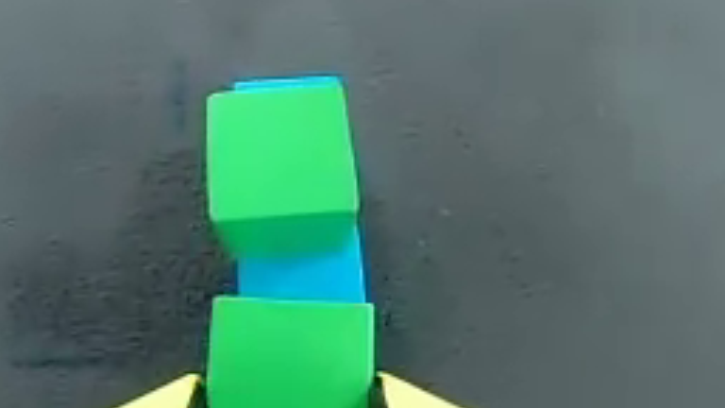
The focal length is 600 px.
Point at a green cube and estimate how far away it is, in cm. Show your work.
Location: (293, 378)
Endpoints: (205, 377), (372, 387)
Apparent span = sqrt((372 - 205)^2 + (387 - 377)^2) = 167 px
Physical span: about 3.2 cm
Depth = focal length * physical span / apparent span = 600 * 3.2 / 167 = 11.5 cm
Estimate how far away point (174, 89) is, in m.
0.202
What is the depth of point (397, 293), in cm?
16.9
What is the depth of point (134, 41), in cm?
21.2
